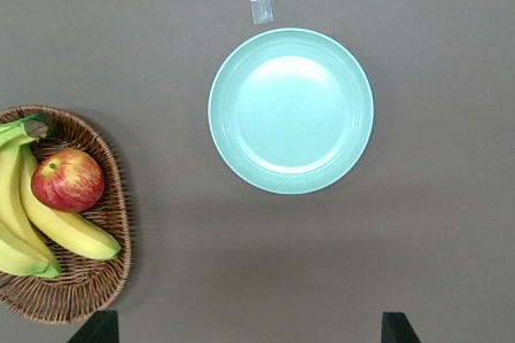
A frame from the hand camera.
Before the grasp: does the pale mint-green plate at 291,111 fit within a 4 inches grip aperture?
No.
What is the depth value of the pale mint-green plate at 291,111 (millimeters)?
550 millimeters.
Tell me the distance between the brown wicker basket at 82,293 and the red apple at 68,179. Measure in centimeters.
16.3 centimeters.
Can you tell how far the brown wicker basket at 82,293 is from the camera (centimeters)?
57.2 centimeters.
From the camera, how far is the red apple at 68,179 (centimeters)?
51.1 centimeters.
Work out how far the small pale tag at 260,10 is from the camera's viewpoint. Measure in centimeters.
54.0 centimeters.
